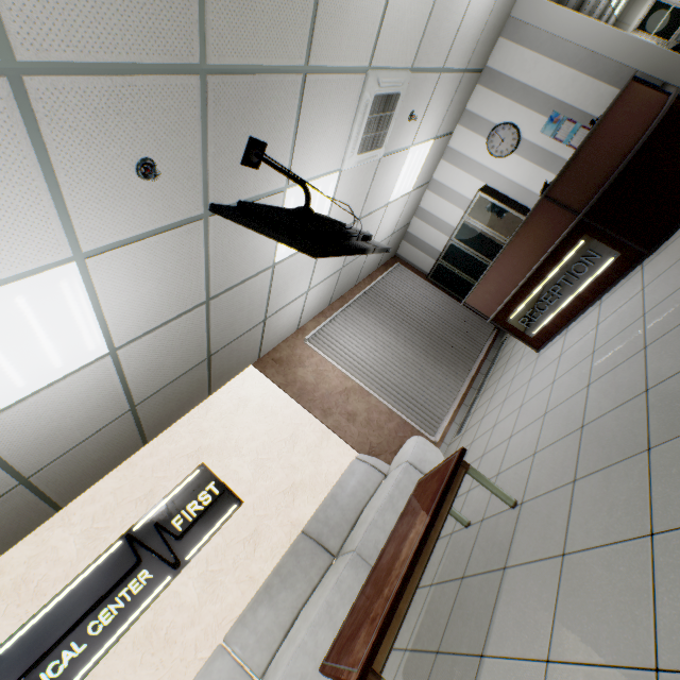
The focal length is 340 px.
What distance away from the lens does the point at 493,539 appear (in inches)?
98.5

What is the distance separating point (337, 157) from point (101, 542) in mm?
4964

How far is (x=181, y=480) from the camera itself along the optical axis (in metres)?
4.22

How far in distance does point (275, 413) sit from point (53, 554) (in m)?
2.79

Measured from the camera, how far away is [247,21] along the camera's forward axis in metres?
2.14

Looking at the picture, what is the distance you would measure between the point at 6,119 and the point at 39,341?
1380mm

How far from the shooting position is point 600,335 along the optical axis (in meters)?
3.19

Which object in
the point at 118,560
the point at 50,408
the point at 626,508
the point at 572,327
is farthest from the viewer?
the point at 572,327

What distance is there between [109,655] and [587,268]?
6.10 metres

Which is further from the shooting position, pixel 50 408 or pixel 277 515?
pixel 277 515

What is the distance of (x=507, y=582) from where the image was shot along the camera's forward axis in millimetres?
2047

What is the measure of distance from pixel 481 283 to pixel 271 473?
3.78 m

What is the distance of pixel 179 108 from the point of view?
2.12m

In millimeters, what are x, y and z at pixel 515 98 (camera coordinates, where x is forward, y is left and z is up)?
(5945, -3075, 4227)

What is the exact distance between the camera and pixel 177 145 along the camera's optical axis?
226cm

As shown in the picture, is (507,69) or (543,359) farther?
(507,69)

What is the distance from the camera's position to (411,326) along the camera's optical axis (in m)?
7.04

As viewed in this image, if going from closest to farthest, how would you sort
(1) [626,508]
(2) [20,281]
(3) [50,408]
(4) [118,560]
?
1. (1) [626,508]
2. (2) [20,281]
3. (3) [50,408]
4. (4) [118,560]

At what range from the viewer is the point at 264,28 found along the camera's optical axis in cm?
226

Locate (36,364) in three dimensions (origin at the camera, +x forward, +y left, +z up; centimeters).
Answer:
(240, 214, -18)

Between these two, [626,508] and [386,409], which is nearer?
[626,508]

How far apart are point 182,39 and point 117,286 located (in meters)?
1.63

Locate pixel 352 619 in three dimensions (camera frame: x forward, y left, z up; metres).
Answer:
(2.27, -0.08, -1.87)
